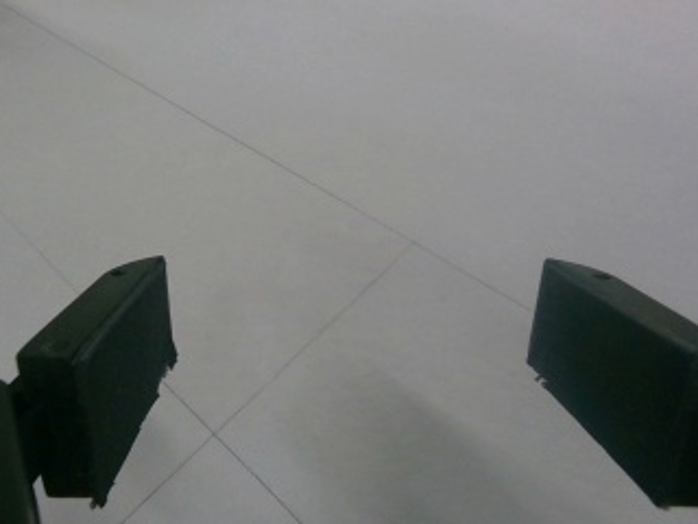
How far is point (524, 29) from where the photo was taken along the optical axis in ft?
0.947

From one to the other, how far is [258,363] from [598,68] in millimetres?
238

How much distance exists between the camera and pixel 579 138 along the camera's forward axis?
0.219 metres

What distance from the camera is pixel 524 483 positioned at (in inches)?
4.82

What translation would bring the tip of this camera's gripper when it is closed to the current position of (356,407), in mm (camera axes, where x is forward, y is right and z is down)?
(20, 3, 34)

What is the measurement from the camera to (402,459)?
0.124 m

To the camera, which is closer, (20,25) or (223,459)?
(223,459)

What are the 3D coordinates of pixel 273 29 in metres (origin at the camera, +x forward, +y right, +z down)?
(0.280, -0.045, -0.139)

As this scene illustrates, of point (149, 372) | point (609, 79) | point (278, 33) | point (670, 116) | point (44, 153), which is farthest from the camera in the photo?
point (278, 33)

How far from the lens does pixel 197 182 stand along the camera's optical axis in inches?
7.46

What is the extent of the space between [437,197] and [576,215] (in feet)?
0.171

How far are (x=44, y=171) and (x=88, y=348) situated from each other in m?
0.165

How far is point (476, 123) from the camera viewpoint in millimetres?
223

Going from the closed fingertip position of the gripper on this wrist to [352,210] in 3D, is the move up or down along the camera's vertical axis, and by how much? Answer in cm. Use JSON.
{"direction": "up", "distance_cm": 2.6}

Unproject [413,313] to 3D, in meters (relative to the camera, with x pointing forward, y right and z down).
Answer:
(0.154, 0.020, 0.016)

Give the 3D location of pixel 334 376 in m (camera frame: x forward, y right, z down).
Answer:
(0.138, -0.004, 0.033)

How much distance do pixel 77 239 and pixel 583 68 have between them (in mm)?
259

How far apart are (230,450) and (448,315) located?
7.7cm

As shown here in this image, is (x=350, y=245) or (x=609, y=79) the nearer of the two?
(x=350, y=245)

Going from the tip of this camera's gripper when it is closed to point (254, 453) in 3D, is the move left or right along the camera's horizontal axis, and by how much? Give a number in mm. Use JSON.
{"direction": "left", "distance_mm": 24}

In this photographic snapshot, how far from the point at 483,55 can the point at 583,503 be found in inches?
8.87

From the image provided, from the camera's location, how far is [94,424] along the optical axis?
6.6 centimetres

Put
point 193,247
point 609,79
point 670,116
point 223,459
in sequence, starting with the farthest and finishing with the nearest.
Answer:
point 609,79, point 670,116, point 193,247, point 223,459

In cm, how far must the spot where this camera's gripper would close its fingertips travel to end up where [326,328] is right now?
3.9

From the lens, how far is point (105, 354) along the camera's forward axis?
69 millimetres

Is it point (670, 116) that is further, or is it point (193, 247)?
point (670, 116)

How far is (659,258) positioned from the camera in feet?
0.572
